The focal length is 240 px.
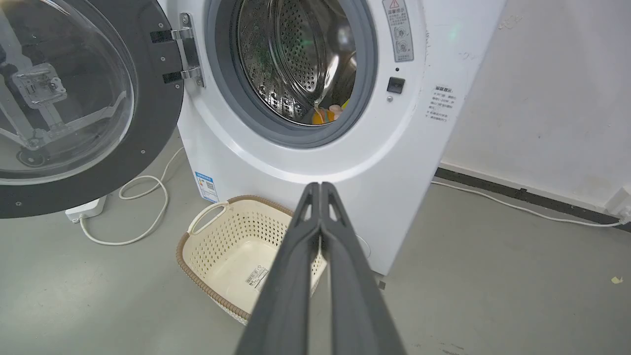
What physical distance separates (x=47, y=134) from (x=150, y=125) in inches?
6.71

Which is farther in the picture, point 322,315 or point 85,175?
point 322,315

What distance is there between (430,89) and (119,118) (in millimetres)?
470

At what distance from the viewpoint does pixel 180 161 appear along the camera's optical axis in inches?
39.27

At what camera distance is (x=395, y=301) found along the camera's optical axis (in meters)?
0.59

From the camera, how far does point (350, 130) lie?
0.44m

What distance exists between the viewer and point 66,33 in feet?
0.96

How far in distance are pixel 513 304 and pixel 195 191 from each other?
3.282ft

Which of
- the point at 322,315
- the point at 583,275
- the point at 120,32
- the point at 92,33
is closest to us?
the point at 92,33

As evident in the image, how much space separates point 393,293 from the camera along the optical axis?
60.3 centimetres

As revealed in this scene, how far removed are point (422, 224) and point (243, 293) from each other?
57.3 cm

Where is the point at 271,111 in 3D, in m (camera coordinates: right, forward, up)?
(-0.106, 0.597, 0.162)

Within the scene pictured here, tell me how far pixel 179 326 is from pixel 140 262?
0.750ft

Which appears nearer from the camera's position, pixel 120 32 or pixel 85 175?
pixel 120 32

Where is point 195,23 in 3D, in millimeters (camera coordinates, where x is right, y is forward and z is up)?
(-229, 453, 293)

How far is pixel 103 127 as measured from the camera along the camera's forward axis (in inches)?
14.30

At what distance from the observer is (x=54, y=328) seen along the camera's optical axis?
0.49m

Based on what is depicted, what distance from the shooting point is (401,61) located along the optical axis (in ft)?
1.13

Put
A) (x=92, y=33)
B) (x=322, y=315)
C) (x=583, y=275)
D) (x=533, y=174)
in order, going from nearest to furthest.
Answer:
(x=92, y=33), (x=322, y=315), (x=583, y=275), (x=533, y=174)

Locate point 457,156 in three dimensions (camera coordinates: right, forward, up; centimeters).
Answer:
(53.0, 89.4, 7.5)

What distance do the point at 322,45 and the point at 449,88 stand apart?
1.750 ft

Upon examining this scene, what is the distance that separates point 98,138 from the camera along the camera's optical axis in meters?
0.36

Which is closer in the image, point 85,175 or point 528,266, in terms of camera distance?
point 85,175
